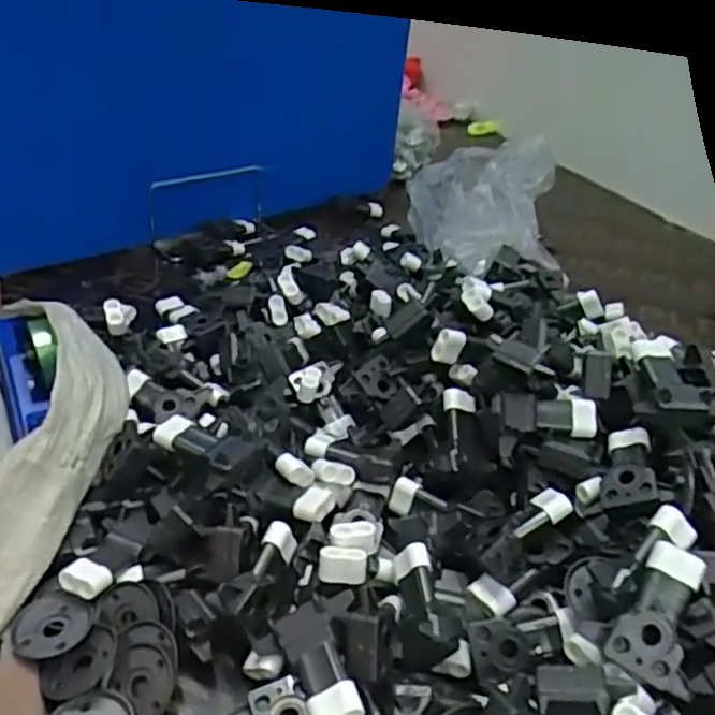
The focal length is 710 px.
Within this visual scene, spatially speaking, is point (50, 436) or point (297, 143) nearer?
point (50, 436)

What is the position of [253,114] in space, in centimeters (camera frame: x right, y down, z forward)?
(-9.6, -22.6, 66.0)

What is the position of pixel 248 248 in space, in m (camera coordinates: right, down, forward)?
(-0.131, -0.131, 0.858)

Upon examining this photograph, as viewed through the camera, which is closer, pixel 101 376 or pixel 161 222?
pixel 101 376

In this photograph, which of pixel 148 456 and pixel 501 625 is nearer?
pixel 501 625

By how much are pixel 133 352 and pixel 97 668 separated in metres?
0.25

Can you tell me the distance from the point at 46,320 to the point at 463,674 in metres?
0.37

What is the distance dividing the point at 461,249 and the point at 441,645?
359mm

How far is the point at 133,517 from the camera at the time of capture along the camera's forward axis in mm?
465

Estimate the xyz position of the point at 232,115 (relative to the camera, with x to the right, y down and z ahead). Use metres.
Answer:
(-0.112, -0.216, 0.634)

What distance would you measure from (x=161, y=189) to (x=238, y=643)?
52.4 cm

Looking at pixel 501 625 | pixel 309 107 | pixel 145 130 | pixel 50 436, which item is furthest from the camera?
pixel 309 107

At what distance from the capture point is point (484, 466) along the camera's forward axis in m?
0.48

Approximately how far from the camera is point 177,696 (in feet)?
1.26

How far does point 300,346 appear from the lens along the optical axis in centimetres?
62.0

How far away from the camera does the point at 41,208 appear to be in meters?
0.80

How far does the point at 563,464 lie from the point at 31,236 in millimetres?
699

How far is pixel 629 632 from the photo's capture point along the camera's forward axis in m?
0.34

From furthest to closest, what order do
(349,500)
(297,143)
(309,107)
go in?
1. (297,143)
2. (309,107)
3. (349,500)

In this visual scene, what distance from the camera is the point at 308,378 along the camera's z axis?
0.52 metres

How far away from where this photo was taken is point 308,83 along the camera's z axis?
672 mm

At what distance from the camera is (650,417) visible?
0.44 metres

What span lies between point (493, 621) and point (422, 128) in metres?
0.85
